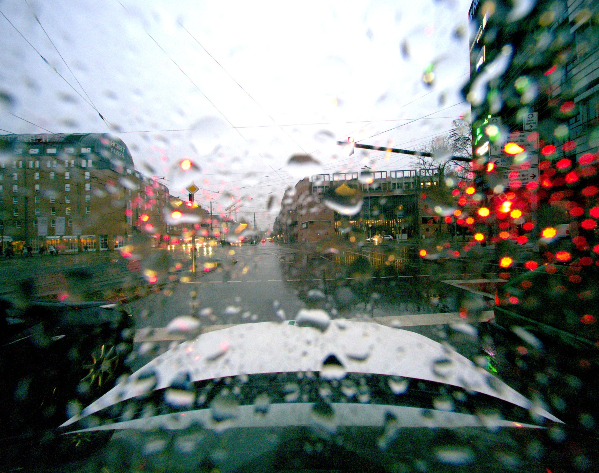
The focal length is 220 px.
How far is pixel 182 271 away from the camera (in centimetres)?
1106

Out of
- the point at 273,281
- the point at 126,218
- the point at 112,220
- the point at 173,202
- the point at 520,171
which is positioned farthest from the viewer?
the point at 126,218

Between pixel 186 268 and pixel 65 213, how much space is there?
2501 inches

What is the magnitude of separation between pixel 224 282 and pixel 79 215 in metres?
66.9

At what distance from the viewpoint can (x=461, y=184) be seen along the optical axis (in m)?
13.1

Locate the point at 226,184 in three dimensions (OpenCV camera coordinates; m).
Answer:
(-3.82, -2.49, 11.09)

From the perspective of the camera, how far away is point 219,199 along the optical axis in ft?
36.2

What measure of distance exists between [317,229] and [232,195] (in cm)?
5606

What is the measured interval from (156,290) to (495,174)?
53.6 feet

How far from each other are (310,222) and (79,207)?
2239 inches

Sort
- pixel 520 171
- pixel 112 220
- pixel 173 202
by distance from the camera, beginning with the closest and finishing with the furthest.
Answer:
pixel 173 202 < pixel 520 171 < pixel 112 220

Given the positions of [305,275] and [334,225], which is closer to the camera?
[305,275]

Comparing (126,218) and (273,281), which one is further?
(126,218)

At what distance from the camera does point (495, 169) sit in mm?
12080

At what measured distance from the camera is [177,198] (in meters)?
10.4

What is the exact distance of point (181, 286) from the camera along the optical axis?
23.8 ft

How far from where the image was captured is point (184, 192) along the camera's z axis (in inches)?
411

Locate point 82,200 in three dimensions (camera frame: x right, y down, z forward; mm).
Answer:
(-51905, -8030, 52492)

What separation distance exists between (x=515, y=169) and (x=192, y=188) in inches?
652

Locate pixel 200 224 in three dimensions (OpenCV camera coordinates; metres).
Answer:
(-5.03, -0.49, 10.87)

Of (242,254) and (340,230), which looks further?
(340,230)

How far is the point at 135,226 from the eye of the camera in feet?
206

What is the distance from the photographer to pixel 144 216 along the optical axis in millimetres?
67210
